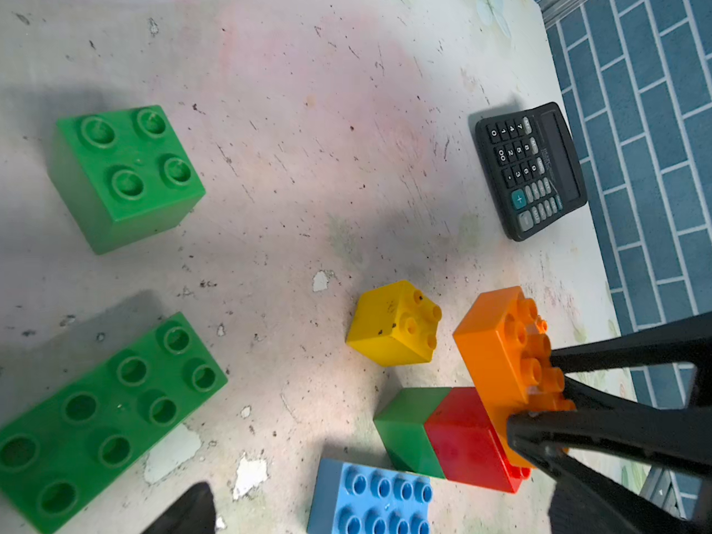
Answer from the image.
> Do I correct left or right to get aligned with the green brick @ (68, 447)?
left
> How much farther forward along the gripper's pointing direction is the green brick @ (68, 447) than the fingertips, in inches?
0.6
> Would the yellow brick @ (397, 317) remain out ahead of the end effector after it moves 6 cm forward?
yes
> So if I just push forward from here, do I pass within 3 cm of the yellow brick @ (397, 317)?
yes
